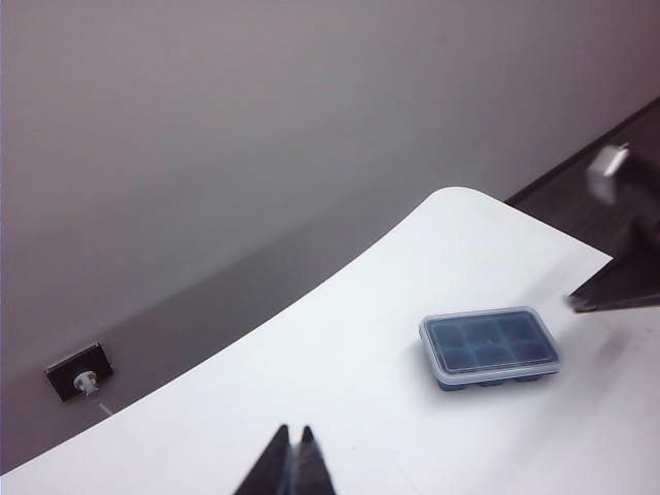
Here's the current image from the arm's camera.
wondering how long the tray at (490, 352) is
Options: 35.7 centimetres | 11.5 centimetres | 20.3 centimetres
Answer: 11.5 centimetres
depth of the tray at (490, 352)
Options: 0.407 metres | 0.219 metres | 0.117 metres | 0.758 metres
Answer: 0.407 metres
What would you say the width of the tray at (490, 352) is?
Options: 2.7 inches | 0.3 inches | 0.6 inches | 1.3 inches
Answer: 2.7 inches
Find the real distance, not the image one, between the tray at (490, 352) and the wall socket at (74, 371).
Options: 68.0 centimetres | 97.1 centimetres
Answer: 68.0 centimetres
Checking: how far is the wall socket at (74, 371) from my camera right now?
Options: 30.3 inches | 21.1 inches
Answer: 30.3 inches
